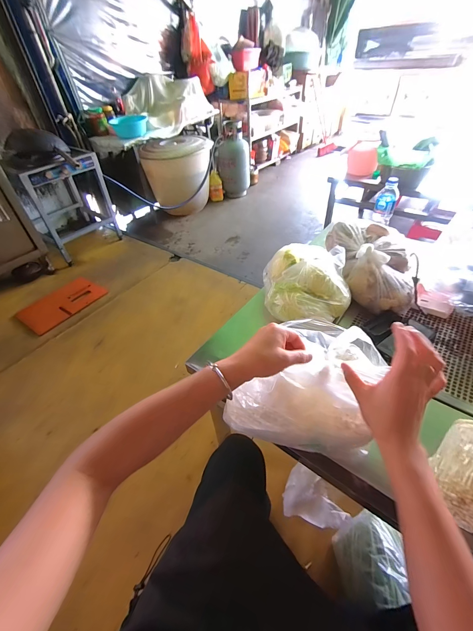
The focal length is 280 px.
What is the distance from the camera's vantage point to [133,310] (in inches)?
64.41

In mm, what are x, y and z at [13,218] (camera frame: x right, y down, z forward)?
(-1403, -609, 1752)

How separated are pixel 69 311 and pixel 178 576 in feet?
5.079

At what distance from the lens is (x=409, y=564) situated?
28.8cm

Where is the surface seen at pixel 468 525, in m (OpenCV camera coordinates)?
(0.346, 0.313, 0.415)

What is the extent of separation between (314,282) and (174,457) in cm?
83.7

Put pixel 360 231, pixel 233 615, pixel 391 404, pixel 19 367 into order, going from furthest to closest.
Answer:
pixel 19 367
pixel 360 231
pixel 233 615
pixel 391 404

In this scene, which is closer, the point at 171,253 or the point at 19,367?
the point at 19,367

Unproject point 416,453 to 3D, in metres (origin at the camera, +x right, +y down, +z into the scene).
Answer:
(0.208, 0.159, 0.322)

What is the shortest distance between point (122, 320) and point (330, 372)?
4.647 ft

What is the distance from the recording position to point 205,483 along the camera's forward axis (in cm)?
57.5

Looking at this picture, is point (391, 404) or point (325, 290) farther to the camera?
point (325, 290)

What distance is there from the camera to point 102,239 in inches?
91.86

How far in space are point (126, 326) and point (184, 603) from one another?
4.305ft

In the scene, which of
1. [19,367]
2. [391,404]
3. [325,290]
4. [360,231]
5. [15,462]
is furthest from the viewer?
[19,367]

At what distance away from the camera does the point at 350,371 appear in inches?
15.26

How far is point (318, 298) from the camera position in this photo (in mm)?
698

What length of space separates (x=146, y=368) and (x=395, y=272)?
1114 mm

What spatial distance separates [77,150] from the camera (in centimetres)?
220.6

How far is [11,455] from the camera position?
105.7 centimetres

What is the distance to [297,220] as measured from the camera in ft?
8.802

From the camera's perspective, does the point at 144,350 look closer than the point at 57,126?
Yes

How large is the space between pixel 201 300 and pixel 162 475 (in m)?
0.911
